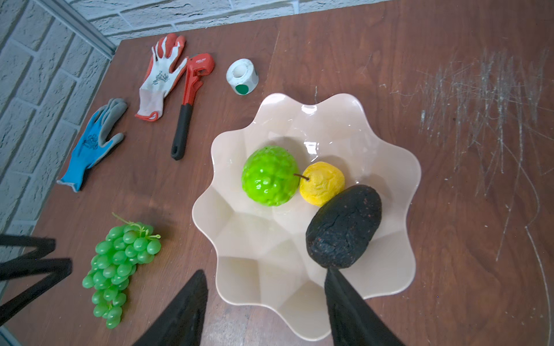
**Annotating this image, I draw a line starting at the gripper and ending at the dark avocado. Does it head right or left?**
Right

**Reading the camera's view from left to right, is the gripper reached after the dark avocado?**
No

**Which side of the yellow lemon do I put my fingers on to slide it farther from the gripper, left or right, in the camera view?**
Left

